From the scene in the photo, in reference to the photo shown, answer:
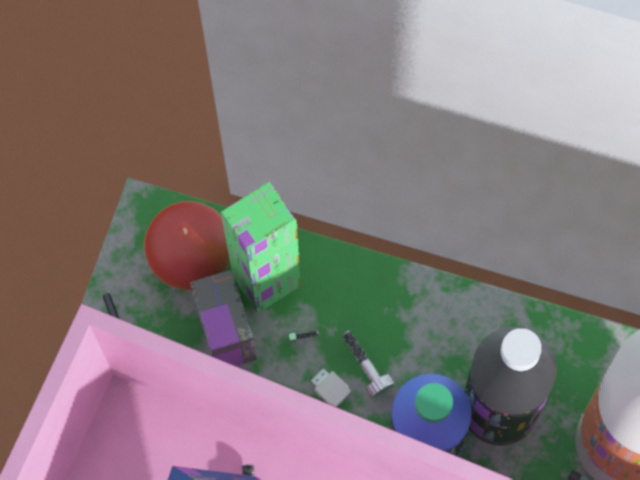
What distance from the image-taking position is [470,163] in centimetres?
205.9

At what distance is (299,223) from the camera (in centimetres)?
241.1

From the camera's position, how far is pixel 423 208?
224.6 cm

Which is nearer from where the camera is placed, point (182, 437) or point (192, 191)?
point (182, 437)

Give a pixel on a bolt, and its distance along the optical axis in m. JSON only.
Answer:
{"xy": [368, 368], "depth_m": 1.665}

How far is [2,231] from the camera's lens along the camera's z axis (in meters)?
2.411

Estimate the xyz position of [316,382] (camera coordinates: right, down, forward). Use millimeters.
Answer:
(-3, 125, 1670)

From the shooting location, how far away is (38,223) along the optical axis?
241.4cm

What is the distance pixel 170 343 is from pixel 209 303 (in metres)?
0.111

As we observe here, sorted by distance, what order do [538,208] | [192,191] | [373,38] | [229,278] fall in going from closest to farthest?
[229,278] < [373,38] < [538,208] < [192,191]

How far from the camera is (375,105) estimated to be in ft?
6.516

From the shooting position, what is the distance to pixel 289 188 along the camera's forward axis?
2.330 meters

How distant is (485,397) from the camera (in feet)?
5.003

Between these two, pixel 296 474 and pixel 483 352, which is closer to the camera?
pixel 483 352

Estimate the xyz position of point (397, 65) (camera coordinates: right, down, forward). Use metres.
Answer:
(0.076, -0.172, 1.869)

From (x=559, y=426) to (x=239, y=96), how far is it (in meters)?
0.607

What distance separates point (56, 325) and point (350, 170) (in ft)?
1.459

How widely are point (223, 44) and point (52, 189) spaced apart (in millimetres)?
546
